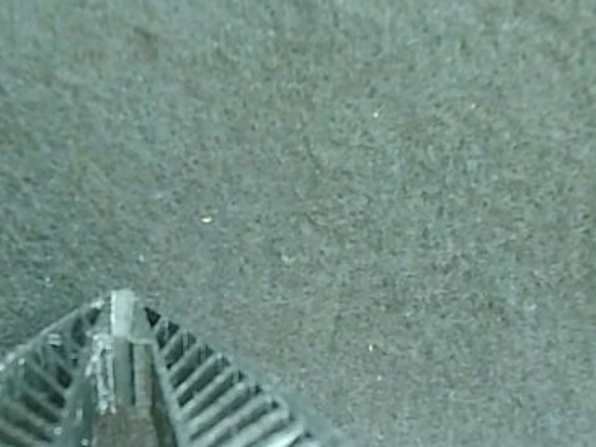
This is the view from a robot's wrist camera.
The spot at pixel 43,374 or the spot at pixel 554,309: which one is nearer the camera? The spot at pixel 43,374
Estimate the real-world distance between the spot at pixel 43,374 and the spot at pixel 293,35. Roughly 0.093 m
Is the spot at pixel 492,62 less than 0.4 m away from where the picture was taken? Yes
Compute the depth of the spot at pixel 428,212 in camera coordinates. Roughly 0.173 m
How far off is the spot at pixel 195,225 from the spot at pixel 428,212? Roughly 0.053 m
